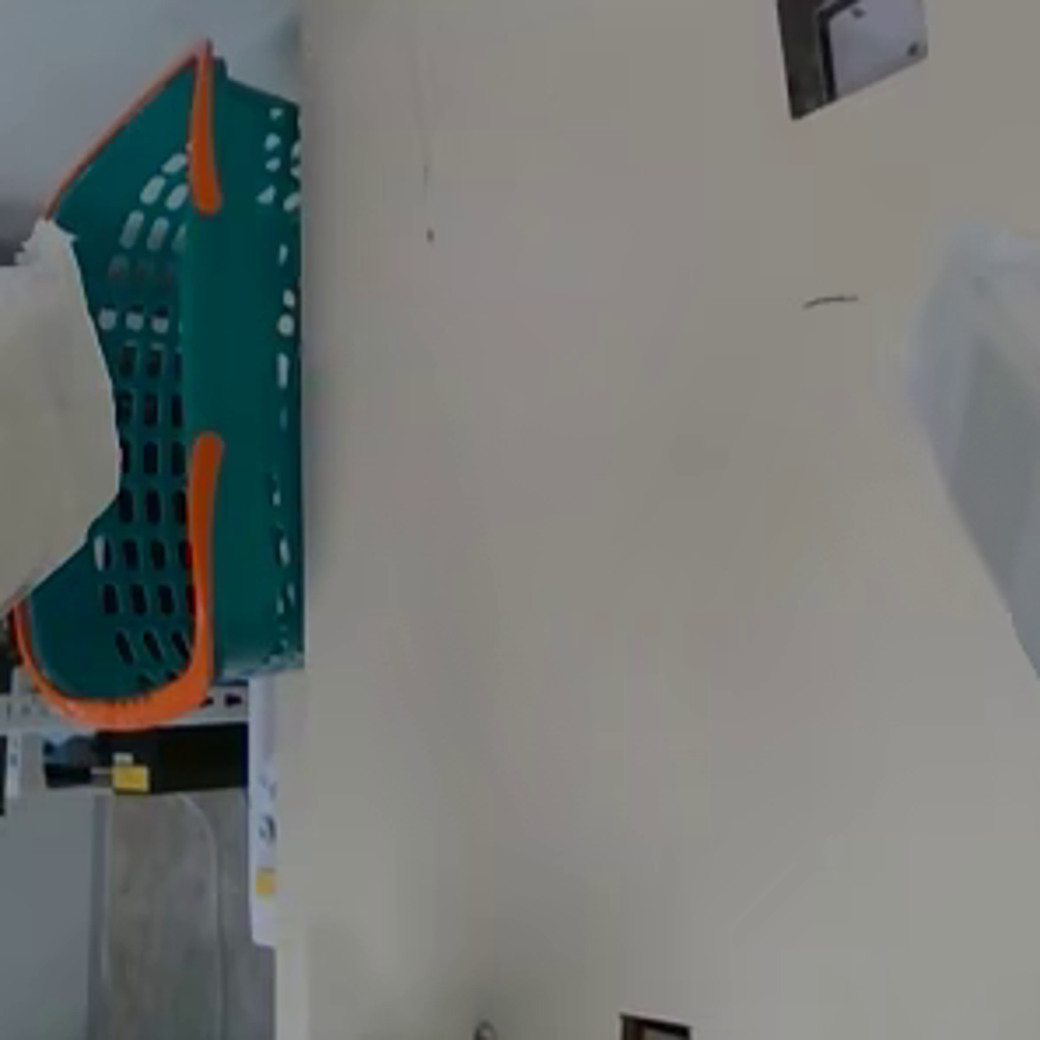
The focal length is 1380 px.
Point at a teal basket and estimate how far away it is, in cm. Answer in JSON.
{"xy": [190, 288], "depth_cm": 72.8}
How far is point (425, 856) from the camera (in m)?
0.62
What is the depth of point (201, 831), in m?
2.42
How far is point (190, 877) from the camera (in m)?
2.44
